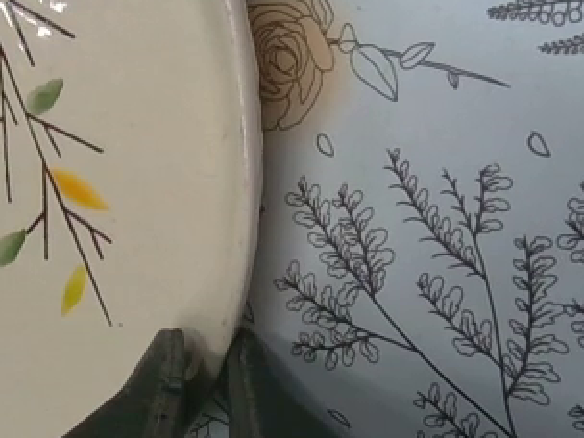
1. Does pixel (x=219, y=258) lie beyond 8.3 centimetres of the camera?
Yes.
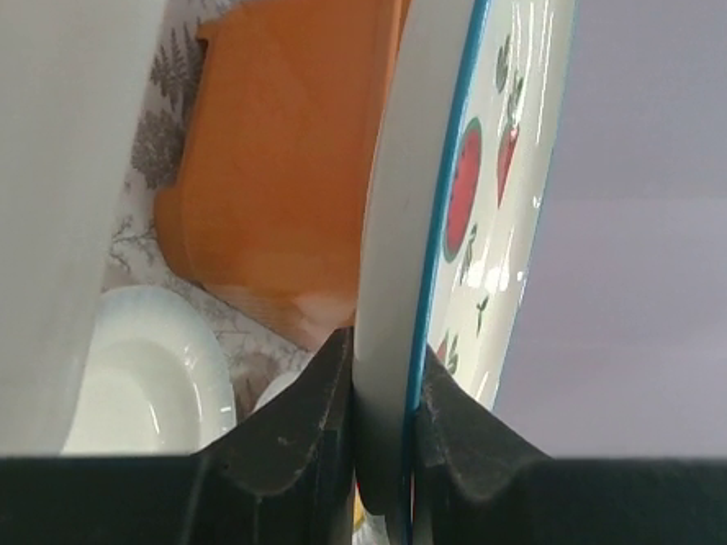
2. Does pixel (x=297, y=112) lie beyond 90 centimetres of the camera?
No.
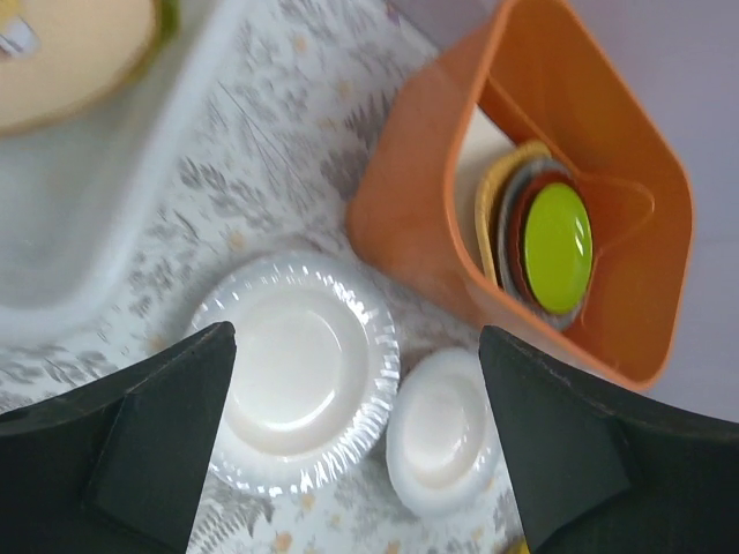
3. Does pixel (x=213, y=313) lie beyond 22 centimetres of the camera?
Yes.
